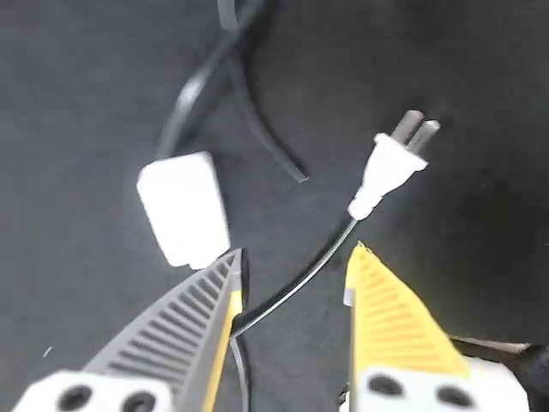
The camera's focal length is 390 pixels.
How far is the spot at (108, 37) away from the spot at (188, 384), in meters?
About 0.16 m.
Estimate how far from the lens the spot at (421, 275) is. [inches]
About 8 in.
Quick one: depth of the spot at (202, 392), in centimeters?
About 9 cm.
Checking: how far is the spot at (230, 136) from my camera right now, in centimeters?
About 19 cm.
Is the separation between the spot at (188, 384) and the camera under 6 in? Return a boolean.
True
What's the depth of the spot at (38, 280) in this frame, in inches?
About 9 in.
